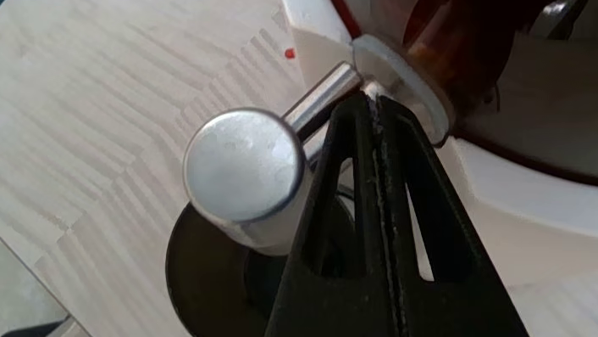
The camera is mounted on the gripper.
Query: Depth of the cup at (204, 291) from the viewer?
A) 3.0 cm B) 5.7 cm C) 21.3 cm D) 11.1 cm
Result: C
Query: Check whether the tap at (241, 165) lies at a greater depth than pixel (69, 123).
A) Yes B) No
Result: B
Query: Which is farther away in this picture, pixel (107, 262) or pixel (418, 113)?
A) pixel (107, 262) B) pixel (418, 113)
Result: A
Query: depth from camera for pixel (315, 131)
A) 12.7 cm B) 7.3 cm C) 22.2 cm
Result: A
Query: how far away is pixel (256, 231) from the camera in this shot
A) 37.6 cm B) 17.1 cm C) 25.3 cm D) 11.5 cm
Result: D
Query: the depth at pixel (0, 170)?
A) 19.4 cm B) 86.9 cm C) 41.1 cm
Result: C
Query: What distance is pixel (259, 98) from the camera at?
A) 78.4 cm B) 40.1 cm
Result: B
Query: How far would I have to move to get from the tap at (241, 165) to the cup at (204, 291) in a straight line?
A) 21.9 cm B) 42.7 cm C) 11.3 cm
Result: C
